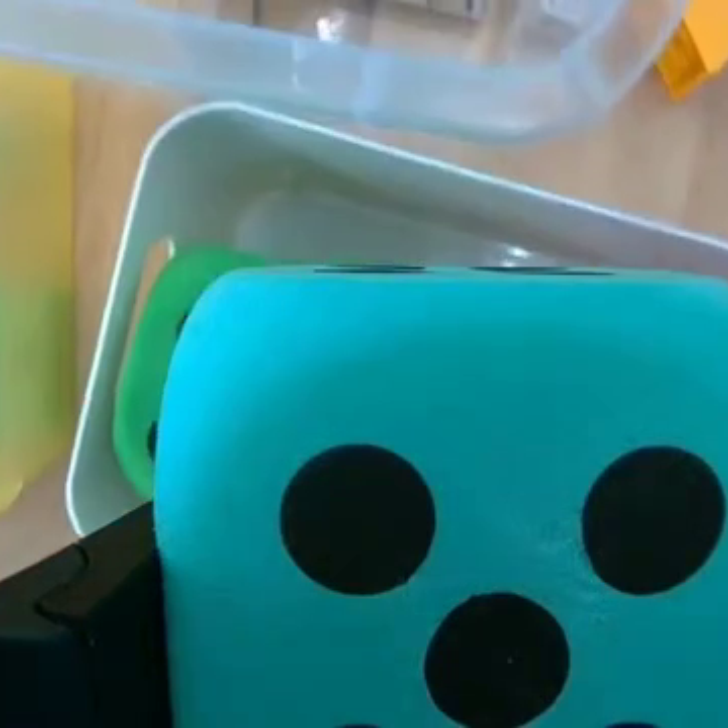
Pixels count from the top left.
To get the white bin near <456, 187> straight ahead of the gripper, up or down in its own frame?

Up

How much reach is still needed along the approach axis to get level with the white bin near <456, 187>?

Approx. 4.1 inches

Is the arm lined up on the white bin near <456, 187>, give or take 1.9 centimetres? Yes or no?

No

